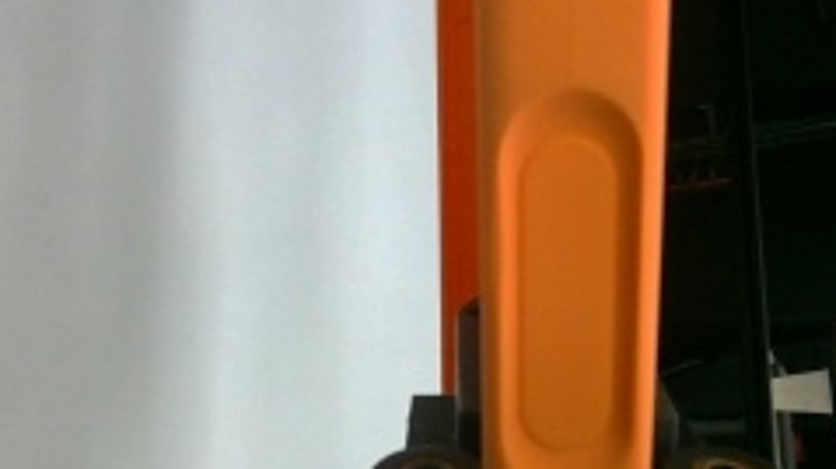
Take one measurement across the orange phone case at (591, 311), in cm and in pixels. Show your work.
Actual size ≈ 1.3 cm
Endpoints: (484, 311), (655, 311)
Size in the image = 655 - 484 = 171 px
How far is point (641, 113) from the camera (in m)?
0.052
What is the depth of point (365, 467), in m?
0.265
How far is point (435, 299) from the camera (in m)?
0.328
